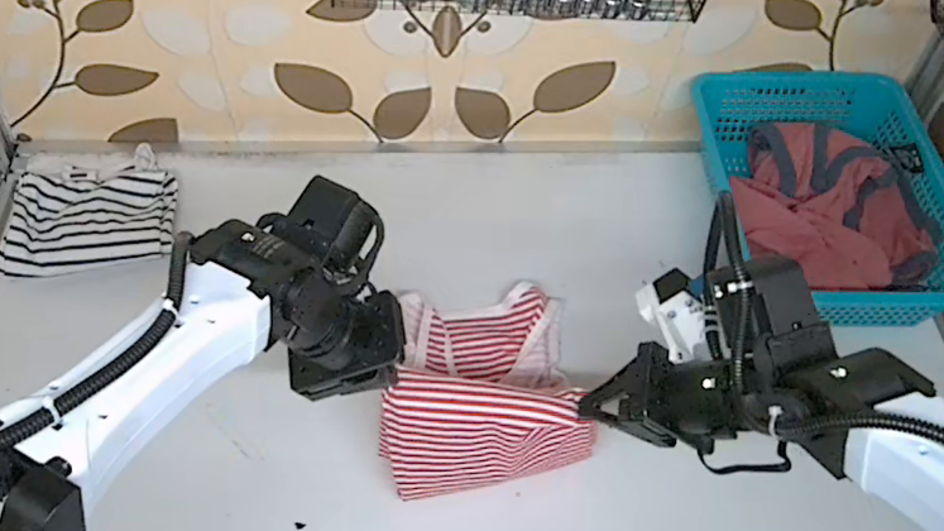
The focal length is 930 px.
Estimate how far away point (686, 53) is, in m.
1.150
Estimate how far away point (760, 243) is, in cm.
104.6
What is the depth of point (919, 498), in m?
0.544
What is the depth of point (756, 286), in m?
0.661
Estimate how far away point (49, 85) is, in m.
1.200
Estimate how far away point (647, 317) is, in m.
0.803
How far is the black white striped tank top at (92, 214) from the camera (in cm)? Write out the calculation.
Physical span ≈ 19.8 cm
Opposite edges: (7, 225), (177, 204)
Span in pixels = √((177 − 7)² + (225 − 204)²) = 171 px
Distance = focal length × physical span / span in pixels = 930 × 19.8 / 171 = 107.7 cm
